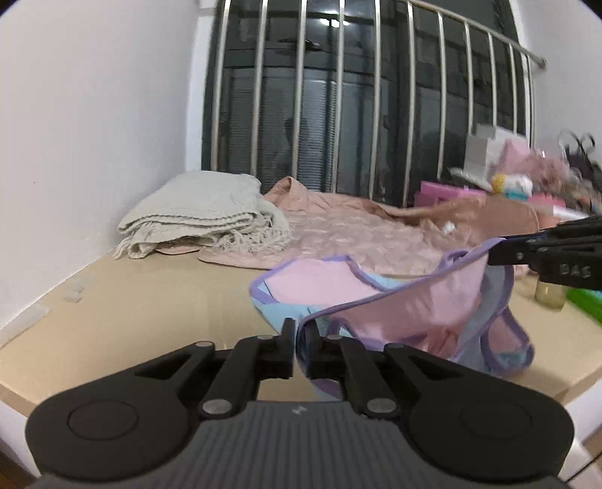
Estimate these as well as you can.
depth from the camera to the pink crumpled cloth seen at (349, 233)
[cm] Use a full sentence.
The pink crumpled cloth seen at (349, 233) sits 64.3 centimeters from the camera.
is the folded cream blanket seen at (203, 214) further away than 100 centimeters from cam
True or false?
False.
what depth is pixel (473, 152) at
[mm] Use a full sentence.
The estimated depth of pixel (473, 152) from the camera is 808 millimeters.
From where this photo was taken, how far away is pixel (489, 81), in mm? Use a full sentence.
Pixel (489, 81) lies at roughly 807 millimeters from the camera.
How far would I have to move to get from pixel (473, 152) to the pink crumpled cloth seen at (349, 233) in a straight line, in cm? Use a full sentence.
Measured in 3D, the distance from pixel (473, 152) to the pink crumpled cloth seen at (349, 233) is 61.0 centimeters.
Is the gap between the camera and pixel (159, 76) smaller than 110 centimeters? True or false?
True.
